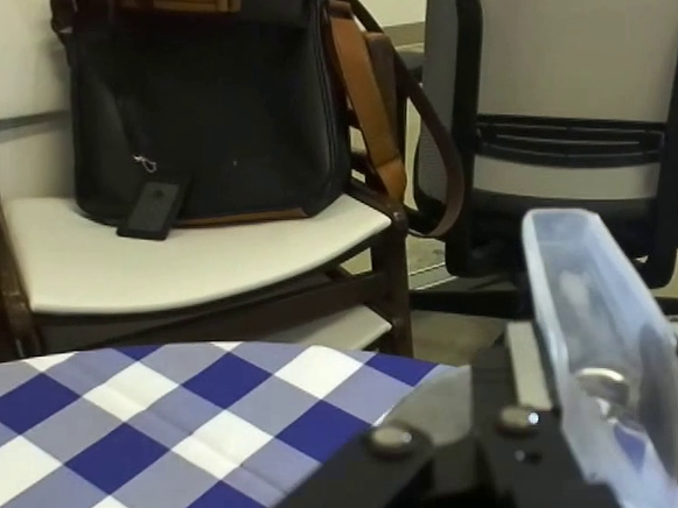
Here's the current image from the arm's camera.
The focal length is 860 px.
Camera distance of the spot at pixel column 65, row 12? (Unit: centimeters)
Close to 123.4 centimeters.
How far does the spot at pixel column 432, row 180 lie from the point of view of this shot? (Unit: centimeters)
Close to 142.1 centimeters.
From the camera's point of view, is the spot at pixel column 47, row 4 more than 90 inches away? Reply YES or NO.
NO.
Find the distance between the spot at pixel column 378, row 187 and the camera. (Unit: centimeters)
Maybe 122.1 centimeters.
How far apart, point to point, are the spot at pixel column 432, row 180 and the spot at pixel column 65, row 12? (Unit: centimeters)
It's about 59.3 centimeters.
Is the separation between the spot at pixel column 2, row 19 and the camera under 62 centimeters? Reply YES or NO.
NO.
